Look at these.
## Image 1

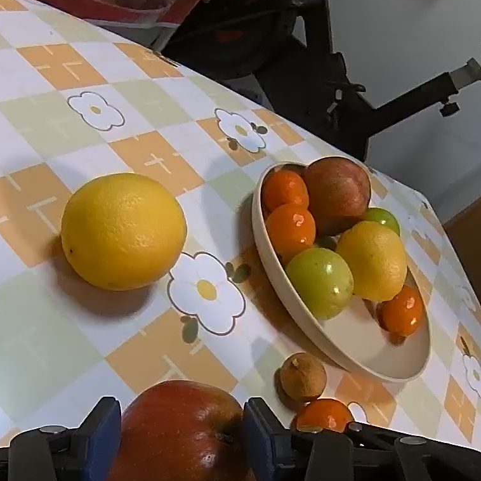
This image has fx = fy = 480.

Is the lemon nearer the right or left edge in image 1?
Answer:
Left
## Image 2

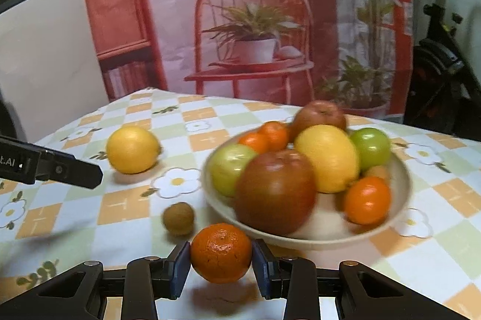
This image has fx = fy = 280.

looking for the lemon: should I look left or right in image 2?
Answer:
Right
